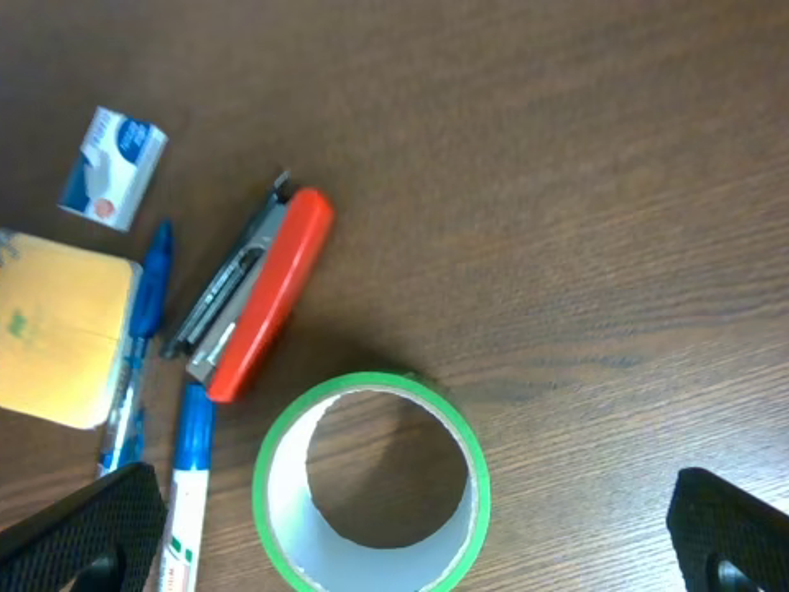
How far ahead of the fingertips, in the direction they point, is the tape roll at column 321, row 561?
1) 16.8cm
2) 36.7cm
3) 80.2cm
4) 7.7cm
4
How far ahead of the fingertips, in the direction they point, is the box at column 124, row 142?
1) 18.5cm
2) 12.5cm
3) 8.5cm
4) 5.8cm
1
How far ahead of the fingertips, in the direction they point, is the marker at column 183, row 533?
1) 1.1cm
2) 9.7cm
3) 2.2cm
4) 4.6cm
2
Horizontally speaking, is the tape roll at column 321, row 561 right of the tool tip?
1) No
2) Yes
1
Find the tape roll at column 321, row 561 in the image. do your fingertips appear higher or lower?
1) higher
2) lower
1
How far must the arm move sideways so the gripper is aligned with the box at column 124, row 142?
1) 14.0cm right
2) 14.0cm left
2
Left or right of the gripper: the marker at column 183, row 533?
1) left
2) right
1
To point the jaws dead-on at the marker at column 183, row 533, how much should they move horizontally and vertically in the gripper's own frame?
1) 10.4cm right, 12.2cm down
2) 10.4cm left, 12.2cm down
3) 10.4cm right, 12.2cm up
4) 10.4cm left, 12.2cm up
2
